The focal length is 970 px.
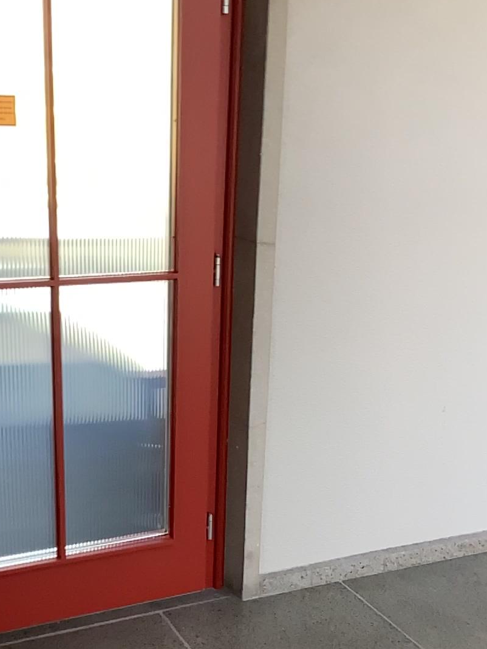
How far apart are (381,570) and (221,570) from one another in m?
0.61

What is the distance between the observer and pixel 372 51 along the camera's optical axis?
9.97 ft

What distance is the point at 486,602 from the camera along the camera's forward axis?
3272mm

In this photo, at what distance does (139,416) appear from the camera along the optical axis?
299 centimetres

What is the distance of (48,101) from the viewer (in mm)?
2651

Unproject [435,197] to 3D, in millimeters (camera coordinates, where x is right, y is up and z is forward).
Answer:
(629, 414, 3272)

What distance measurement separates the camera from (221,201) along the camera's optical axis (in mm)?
2958

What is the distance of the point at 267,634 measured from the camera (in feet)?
9.92

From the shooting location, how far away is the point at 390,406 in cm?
338

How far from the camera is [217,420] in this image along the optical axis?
10.2ft

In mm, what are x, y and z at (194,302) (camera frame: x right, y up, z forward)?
(-152, 68, 3006)

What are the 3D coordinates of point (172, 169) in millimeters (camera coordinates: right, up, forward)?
(-212, 451, 2881)

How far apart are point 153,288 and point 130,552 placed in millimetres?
871

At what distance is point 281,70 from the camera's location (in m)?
2.89
